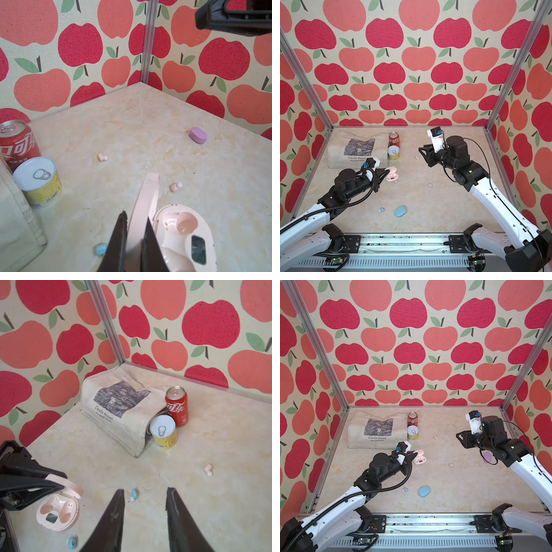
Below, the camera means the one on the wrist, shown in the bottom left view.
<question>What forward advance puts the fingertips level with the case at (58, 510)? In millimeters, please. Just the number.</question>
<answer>64</answer>
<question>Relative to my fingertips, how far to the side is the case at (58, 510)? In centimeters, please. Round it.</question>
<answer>left: 12</answer>
